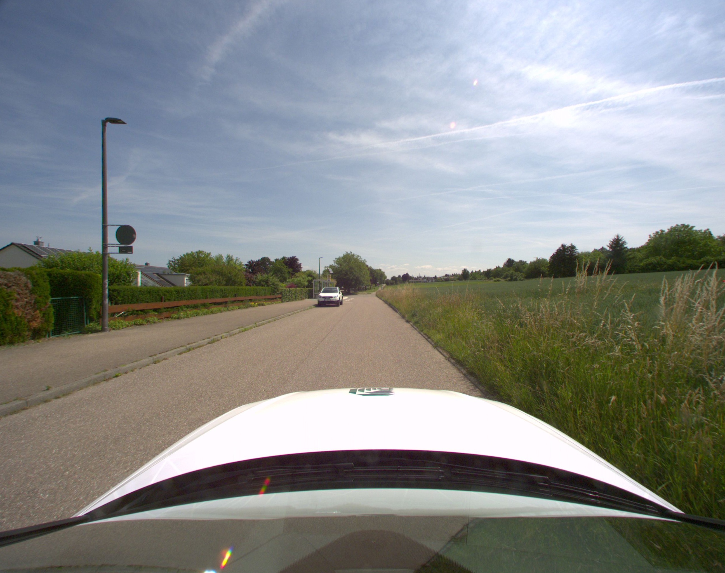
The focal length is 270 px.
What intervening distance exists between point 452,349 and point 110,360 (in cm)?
674

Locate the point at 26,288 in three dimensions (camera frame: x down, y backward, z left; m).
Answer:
(0.09, -6.37, 8.02)

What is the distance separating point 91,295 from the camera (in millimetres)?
7908

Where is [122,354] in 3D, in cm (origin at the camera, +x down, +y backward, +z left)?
(145, -574, 517)

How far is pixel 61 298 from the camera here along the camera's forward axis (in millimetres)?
7200

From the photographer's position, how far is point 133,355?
18.5 ft

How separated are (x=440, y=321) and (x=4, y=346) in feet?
33.9

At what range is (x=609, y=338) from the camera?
2.72 m

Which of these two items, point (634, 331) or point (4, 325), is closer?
point (634, 331)

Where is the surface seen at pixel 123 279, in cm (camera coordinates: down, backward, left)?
(-19, -1065, 957)

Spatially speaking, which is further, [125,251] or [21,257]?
[21,257]

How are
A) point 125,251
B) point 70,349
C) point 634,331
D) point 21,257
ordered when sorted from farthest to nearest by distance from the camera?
point 21,257
point 125,251
point 70,349
point 634,331

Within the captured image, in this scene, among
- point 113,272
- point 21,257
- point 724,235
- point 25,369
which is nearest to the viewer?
point 25,369

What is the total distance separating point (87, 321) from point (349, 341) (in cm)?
766

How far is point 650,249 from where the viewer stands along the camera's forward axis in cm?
7461

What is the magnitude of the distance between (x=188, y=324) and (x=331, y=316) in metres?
6.25

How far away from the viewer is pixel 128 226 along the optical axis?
7984 mm

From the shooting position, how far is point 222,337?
808cm

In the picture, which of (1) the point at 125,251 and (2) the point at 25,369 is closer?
(2) the point at 25,369

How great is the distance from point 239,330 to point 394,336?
5268 millimetres

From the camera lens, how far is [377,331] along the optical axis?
9082 millimetres

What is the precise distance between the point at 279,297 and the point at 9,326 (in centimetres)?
1869

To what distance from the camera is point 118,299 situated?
29.0ft
